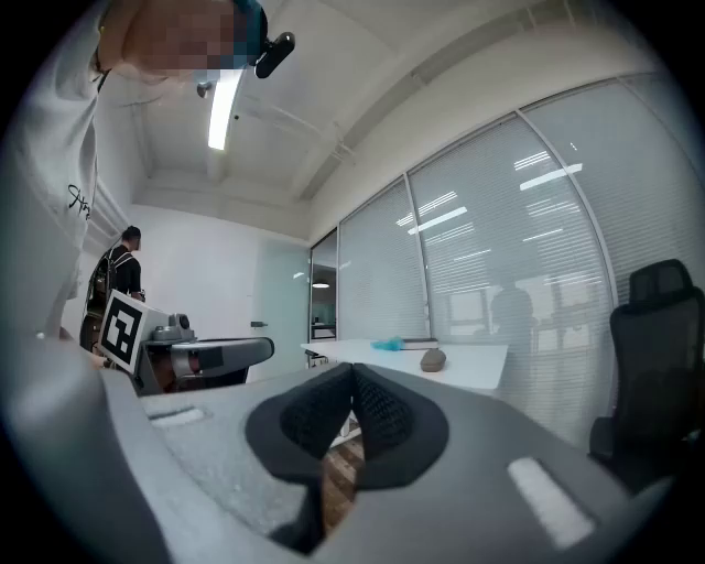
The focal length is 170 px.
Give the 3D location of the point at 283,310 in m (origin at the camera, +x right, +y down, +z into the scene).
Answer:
(-1.088, 0.492, 2.439)

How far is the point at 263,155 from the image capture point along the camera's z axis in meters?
2.160

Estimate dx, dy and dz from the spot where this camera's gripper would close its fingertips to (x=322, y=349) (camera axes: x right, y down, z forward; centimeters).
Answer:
(-19.0, 39.6, 87.7)

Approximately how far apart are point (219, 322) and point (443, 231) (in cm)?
274.8

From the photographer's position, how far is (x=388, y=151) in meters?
1.619

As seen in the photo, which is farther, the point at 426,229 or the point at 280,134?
the point at 280,134

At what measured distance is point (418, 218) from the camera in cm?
127.1

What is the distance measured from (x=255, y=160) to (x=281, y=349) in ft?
10.281

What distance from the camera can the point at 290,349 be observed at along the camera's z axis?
2.368 meters

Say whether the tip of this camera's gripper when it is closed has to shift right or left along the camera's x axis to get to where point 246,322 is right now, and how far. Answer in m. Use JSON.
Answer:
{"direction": "left", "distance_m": 1.514}

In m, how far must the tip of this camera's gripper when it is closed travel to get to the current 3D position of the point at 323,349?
0.976

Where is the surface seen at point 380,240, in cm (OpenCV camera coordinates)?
(26.6, -37.3, 158.5)

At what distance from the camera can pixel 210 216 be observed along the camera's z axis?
2.019 meters

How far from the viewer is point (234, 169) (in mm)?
2219

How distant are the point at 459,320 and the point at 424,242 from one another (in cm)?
61.7

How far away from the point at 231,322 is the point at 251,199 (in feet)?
6.844

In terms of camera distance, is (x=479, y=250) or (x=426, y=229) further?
(x=426, y=229)

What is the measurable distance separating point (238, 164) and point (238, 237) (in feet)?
4.368

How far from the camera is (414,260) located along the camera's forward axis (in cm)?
125.4

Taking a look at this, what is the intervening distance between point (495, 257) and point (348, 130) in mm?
2294

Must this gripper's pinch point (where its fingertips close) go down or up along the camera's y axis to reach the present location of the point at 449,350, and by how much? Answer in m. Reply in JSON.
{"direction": "down", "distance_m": 0.334}

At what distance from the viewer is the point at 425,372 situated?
1.694 ft

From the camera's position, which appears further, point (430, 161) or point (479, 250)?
point (430, 161)

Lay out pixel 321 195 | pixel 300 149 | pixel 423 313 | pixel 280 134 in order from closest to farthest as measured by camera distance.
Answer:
pixel 423 313
pixel 280 134
pixel 300 149
pixel 321 195

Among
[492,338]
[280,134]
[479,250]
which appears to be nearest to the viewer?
[492,338]

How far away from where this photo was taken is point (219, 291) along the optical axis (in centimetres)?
193.1

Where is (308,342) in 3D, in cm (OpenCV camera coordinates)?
(-73.6, 105.2, 258.7)
